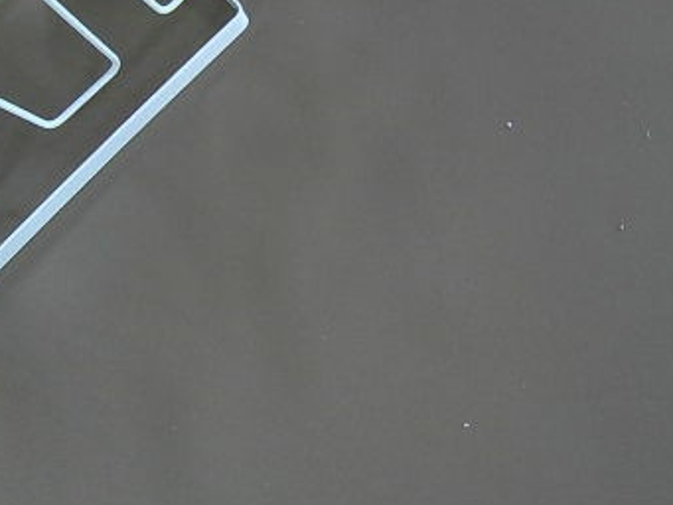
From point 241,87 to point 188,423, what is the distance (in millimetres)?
151

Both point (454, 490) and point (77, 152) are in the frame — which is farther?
point (77, 152)

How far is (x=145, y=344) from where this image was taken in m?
0.408

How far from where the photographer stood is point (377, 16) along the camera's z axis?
41.7 cm

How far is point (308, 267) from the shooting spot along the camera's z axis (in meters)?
0.405

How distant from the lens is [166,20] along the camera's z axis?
42.8cm

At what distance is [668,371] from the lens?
381 millimetres

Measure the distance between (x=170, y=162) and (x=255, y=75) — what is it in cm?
5.5

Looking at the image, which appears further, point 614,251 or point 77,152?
point 77,152

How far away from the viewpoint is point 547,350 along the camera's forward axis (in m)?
0.388

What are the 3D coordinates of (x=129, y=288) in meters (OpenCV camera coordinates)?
(-0.092, 0.016, 0.412)

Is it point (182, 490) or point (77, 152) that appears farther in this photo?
point (77, 152)

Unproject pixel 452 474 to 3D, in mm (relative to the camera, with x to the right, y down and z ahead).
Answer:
(49, 93, 385)

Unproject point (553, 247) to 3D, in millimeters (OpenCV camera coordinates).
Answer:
(94, -2, 393)

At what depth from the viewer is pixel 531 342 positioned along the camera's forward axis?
389 mm

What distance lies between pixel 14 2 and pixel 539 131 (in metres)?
0.252

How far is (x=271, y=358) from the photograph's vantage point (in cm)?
40.1

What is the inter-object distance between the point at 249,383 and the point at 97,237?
3.76 inches

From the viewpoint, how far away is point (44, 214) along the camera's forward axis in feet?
1.383

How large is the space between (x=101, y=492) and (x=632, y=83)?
292 millimetres

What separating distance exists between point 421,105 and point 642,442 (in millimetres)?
173
